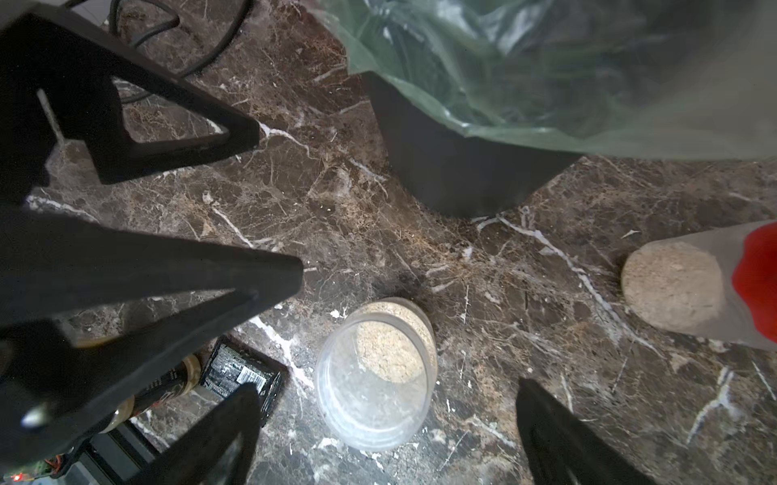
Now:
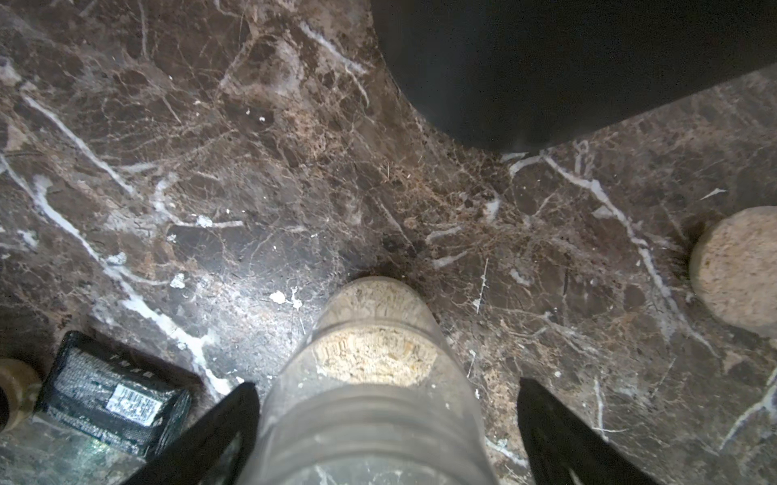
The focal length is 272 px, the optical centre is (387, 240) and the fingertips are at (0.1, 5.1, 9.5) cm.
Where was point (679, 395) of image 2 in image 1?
[637, 390]
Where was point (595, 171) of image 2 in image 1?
[536, 224]
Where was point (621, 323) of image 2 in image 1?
[574, 330]
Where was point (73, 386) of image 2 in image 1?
[221, 366]
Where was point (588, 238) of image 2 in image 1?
[538, 269]
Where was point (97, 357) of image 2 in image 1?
[233, 349]
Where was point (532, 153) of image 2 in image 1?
[491, 216]
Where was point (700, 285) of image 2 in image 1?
[627, 299]
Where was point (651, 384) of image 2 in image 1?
[610, 380]
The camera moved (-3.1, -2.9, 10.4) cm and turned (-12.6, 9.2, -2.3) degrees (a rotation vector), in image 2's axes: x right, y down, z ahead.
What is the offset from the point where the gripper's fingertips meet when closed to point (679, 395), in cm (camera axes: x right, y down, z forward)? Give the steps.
Match in image 1: (637, 390)
Lens distortion: small
Corrected for the turn = (637, 390) rotated by (12.6, -9.2, 2.3) degrees = (546, 315)
Disparity in x = 546 - 679 = -133 px
Pixels from centre = 546 - 387 = 159 px
Depth = (focal length * move right - pixels from centre * move ahead) / disparity = (272 * (-3.1) - 159 * 10.4) / (-133) = (-843.2 - 1653.6) / (-133) = -2496.8 / (-133) = 18.8 cm
Right of the camera ~ 20.3 cm
Down from the camera ~ 10.1 cm
From the fingertips = (right, down, depth) - fingertips = (20.3, 10.1, 18.8) - (0.1, 5.1, 9.5) = (20.2, 5.0, 9.3) cm
If I closed now, would that point be between the fingertips? no
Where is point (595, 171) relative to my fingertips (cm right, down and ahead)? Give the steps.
Match in image 1: (536, 224)
Lens distortion: small
Corrected for the turn = (536, 224) rotated by (12.6, -9.2, 2.3) degrees = (489, 171)
Disparity in x = 489 - 595 = -106 px
Pixels from centre = 489 - 387 = 102 px
Depth = (focal length * move right - pixels from centre * move ahead) / disparity = (272 * (-3.1) - 102 * 10.4) / (-106) = (-843.2 - 1060.8) / (-106) = -1904 / (-106) = 18.0 cm
Right of the camera ~ 13.8 cm
Down from the camera ~ -4.3 cm
From the fingertips = (right, down, depth) - fingertips = (13.8, -4.3, 18.0) - (0.1, 5.1, 9.5) = (13.7, -9.4, 8.5) cm
If I closed now, would that point be between the fingertips? no
